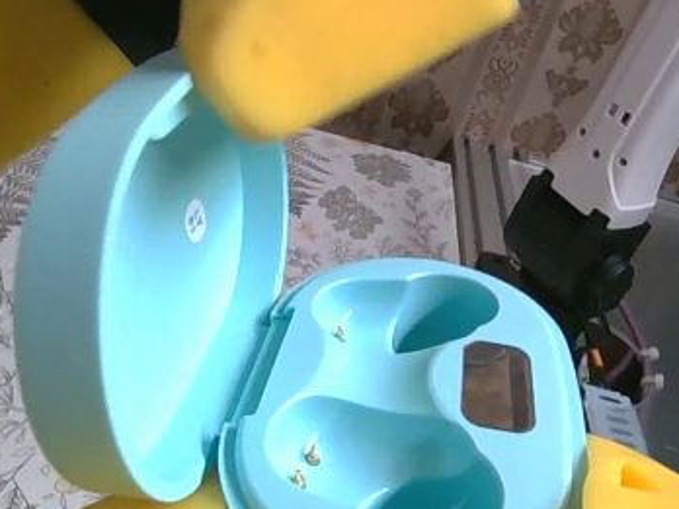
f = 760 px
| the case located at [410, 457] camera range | 0.08 metres |
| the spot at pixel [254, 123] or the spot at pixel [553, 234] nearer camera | The spot at pixel [254, 123] |
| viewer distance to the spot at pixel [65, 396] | 0.07 metres |
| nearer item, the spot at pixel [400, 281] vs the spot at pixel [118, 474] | The spot at pixel [118, 474] |
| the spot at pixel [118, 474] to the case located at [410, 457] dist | 0.03 metres |
